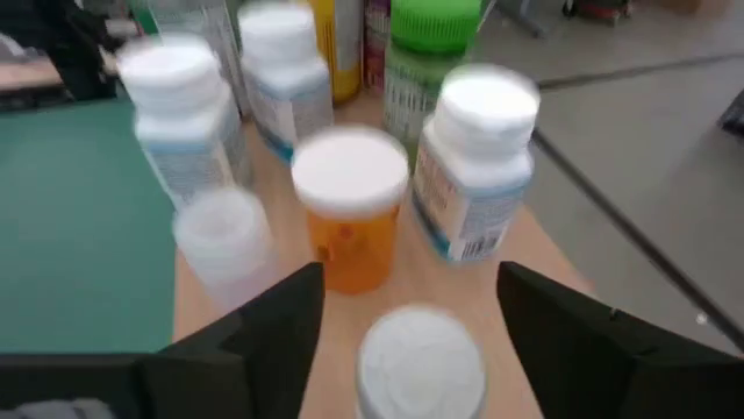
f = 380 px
How big is the sideways gap from the hand to the orange bottle seen at column 347, row 227, and which way? No need to be exact.
=> left: 2 centimeters
Does the hand's line of travel pass the green-capped bottle seen at column 430, row 52 at a distance of 5 centimeters or less? (Y/N)
=> N
Please estimate how far the green-capped bottle seen at column 430, row 52 lies ahead of the gripper tips along its pointing axis. No need to be exact.
=> approximately 10 centimeters
Along the approach direction, how far is the orange bottle seen at column 347, row 227 past the fingertips? No need to be exact.
=> approximately 3 centimeters
